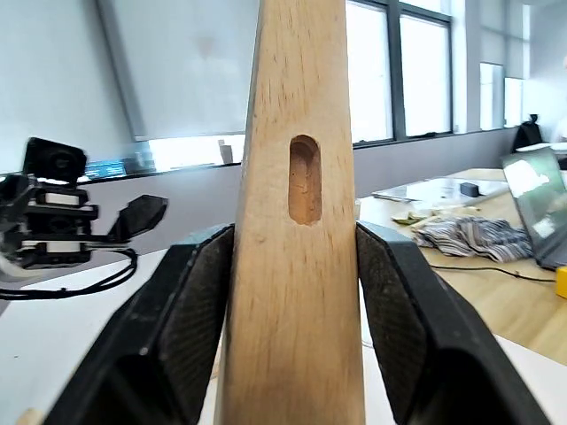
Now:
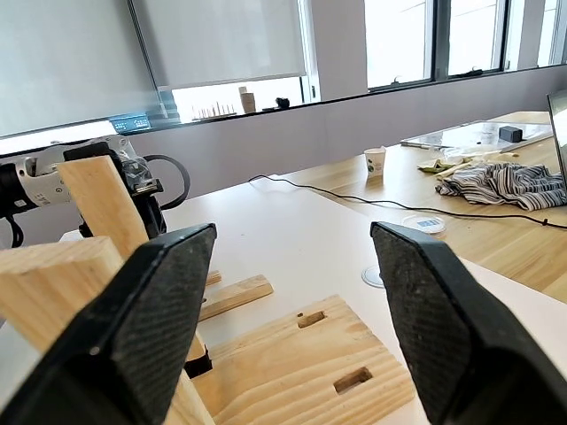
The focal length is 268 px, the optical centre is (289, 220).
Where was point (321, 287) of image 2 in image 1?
hidden
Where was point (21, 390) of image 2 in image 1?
on the gripper
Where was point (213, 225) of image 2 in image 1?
moved
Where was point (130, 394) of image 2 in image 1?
on the gripper
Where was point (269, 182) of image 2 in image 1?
hidden
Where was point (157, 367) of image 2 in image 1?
on the gripper
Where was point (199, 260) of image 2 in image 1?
on the gripper
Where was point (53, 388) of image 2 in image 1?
on the gripper
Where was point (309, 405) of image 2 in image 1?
out of view
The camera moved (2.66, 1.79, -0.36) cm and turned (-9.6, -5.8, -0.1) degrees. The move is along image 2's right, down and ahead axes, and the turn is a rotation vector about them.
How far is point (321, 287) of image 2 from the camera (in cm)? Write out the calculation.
Match in image 1: hidden, so can't triangulate
Depth ~ 43.3 cm
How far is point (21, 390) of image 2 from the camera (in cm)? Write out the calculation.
Match in image 1: it moves with the camera, so can't triangulate
Depth ~ 4.3 cm
